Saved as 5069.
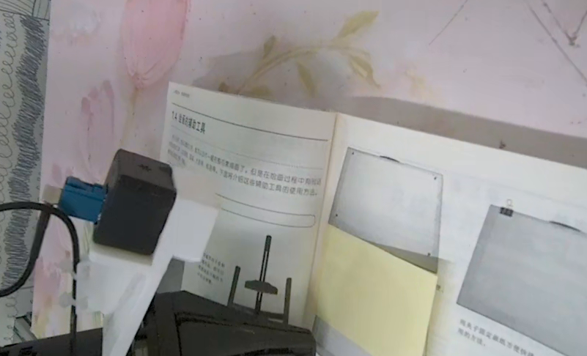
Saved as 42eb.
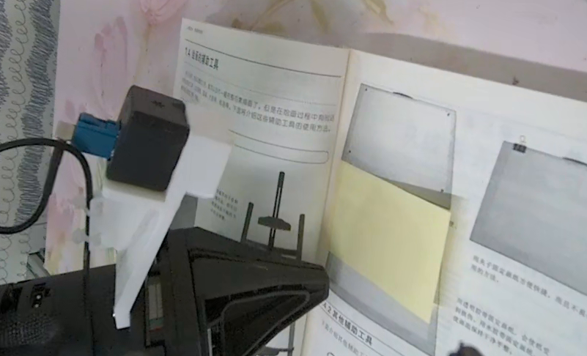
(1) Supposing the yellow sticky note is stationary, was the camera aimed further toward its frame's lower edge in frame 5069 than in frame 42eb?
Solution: no
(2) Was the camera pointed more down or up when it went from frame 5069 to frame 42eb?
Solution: down
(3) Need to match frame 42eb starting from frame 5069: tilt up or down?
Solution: down
